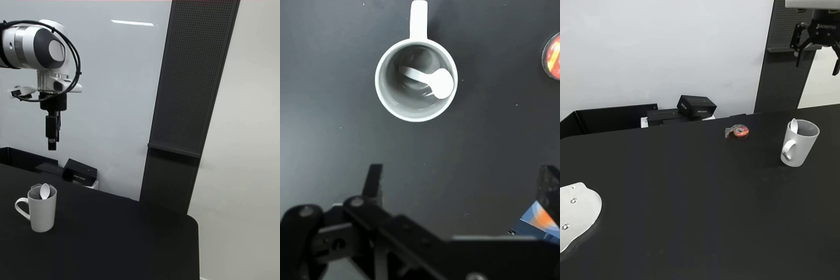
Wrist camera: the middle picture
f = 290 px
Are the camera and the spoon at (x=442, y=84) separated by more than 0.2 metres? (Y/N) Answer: Y
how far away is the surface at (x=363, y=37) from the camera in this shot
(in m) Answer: 0.399
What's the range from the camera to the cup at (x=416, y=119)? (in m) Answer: 0.305
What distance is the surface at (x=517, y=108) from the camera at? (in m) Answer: 0.430
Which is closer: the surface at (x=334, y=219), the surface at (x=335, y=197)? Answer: surface at (x=334, y=219)
